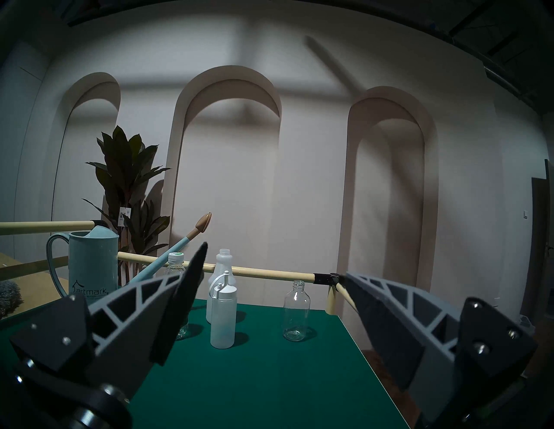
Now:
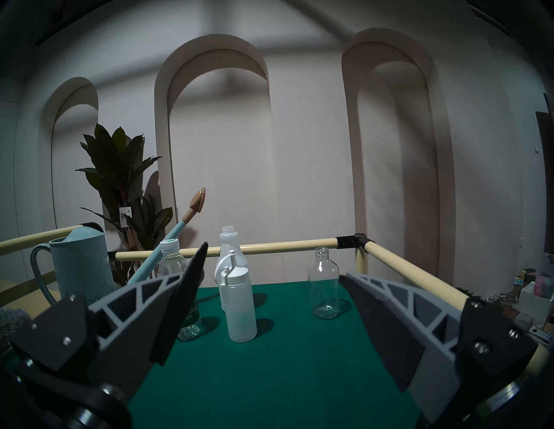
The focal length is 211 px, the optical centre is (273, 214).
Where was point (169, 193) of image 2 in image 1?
[170, 203]
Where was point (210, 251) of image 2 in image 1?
[205, 266]
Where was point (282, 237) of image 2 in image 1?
[268, 264]
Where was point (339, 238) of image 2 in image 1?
[316, 274]
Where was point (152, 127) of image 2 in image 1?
[167, 139]
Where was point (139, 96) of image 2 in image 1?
[160, 107]
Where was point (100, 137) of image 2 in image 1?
[118, 139]
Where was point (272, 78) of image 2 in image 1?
[284, 117]
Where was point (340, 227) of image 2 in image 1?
[321, 263]
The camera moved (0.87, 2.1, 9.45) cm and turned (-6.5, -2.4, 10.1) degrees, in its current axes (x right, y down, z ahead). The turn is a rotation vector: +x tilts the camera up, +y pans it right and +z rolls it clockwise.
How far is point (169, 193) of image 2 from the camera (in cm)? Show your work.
Match in image 1: (170, 203)
Lens distortion: small
Corrected for the turn = (170, 203) rotated by (6.5, 2.4, -10.1) degrees = (178, 197)
Shift in x = 178 - 169 = 9 px, too small to triangulate
Depth: about 152.0 cm
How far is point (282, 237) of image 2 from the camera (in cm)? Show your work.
Match in image 1: (268, 264)
Lens distortion: small
Corrected for the turn = (268, 264) rotated by (6.5, 2.4, -10.1) degrees = (283, 239)
Shift in y = 239 - 237 = 2 px, too small to triangulate
Depth: about 141.1 cm
